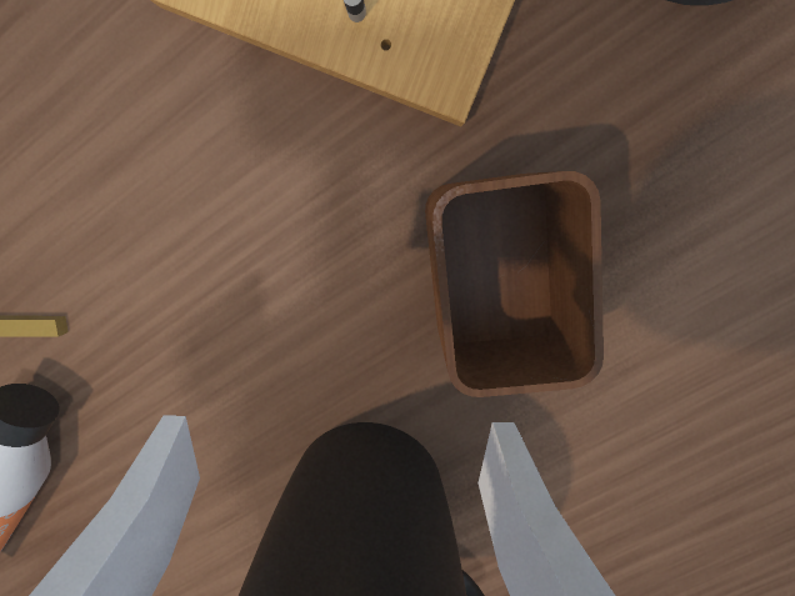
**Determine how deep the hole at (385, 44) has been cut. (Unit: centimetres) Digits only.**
0.8

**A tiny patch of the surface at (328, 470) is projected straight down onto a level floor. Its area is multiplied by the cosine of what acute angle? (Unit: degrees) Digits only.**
87

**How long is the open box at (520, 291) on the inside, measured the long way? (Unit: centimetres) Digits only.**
7.4

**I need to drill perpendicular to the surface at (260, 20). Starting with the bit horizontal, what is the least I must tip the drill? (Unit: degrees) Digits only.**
90

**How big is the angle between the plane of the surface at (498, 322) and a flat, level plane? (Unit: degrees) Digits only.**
0

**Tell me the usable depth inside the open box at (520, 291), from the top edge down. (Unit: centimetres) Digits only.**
5.3

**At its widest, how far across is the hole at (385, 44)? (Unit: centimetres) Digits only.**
0.4

